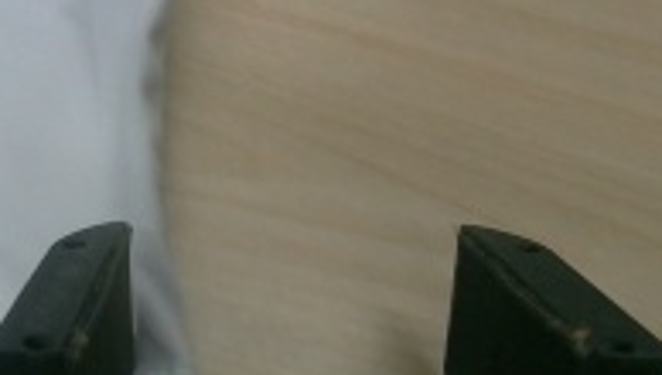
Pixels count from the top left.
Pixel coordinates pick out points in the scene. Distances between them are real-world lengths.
<question>How far off is the point at x=441, y=161 from the point at x=305, y=56?</question>
<answer>About 38mm</answer>
<question>How far off is the point at x=8, y=18 from the point at x=301, y=257?</question>
<answer>About 82mm</answer>
<question>How far off is the point at x=5, y=32 from the point at x=486, y=298?</question>
<answer>About 117mm</answer>
<question>So how far away from us is the point at x=441, y=161 in this picture?</question>
<answer>About 164mm</answer>
<question>Work out whether the point at x=486, y=298 or the point at x=612, y=161 is the more distant one.</question>
<answer>The point at x=612, y=161</answer>
<question>Let me know the depth of the point at x=8, y=18.</question>
<answer>About 155mm</answer>
